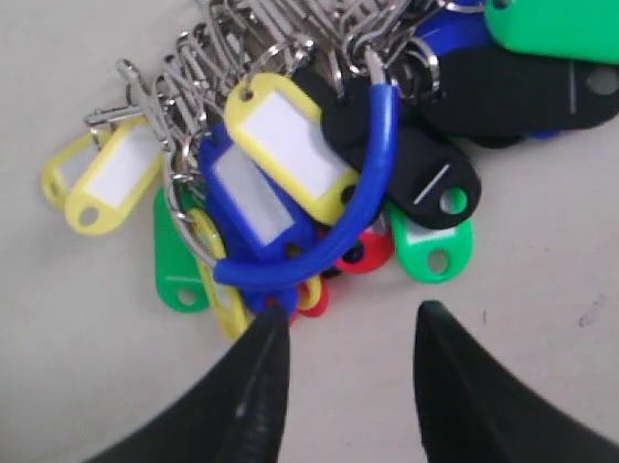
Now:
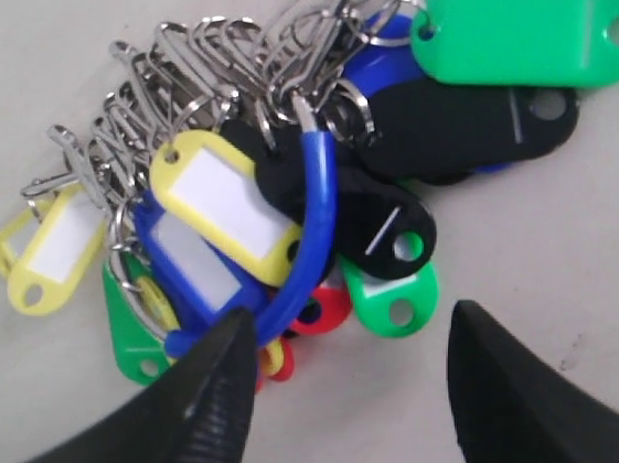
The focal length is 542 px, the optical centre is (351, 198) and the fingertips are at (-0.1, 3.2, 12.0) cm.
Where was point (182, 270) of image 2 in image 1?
[238, 204]
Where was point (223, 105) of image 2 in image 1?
[297, 53]
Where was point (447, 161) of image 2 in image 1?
[503, 124]
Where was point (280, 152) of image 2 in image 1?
[348, 102]
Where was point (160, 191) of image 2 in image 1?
[232, 125]
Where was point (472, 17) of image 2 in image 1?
out of view
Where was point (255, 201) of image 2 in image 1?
[317, 145]
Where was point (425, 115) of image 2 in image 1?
[488, 79]
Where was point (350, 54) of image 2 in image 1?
[424, 16]
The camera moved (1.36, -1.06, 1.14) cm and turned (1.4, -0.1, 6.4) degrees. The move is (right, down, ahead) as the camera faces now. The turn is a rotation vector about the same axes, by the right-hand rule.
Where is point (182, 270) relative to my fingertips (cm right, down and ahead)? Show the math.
In image 1: (238, 204)
Lens distortion: small
Corrected for the turn = (238, 204) rotated by (-1.4, 0.1, -6.4) degrees = (241, 230)
Disparity in x = 241 - 182 = 59 px
Pixels from centre = 241 - 351 = -110 px
Depth = (focal length * move right - pixels from centre * move ahead) / disparity = (542 * 1.36 - (-110) * 1.14) / 59 = (737.12 - (-125.4)) / 59 = 862.52 / 59 = 14.6 cm
Right of the camera = (x - centre x) * depth / focal length = (182 - 351) * 14.6 / 542 = -4.6 cm
Down from the camera = (y - centre y) * depth / focal length = (270 - 198) * 14.6 / 542 = 1.9 cm
From the fingertips = (right, down, depth) - fingertips = (-4.6, 1.9, 14.6) - (-0.1, 3.2, 12.0) = (-4.5, -1.3, 2.6) cm
Between the fingers? no
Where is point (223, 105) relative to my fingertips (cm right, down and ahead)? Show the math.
In image 1: (297, 53)
Lens distortion: small
Corrected for the turn = (297, 53) rotated by (-1.4, 0.1, -6.4) degrees = (283, 74)
Disparity in x = 283 - 223 = 60 px
Pixels from centre = 283 - 351 = -68 px
Depth = (focal length * move right - pixels from centre * move ahead) / disparity = (542 * 1.36 - (-68) * 1.14) / 60 = (737.12 - (-77.52)) / 60 = 814.64 / 60 = 13.6 cm
Right of the camera = (x - centre x) * depth / focal length = (223 - 351) * 13.6 / 542 = -3.2 cm
Down from the camera = (y - centre y) * depth / focal length = (105 - 198) * 13.6 / 542 = -2.3 cm
From the fingertips = (right, down, depth) - fingertips = (-3.2, -2.3, 13.6) - (-0.1, 3.2, 12.0) = (-3.1, -5.5, 1.6) cm
Between the fingers? no
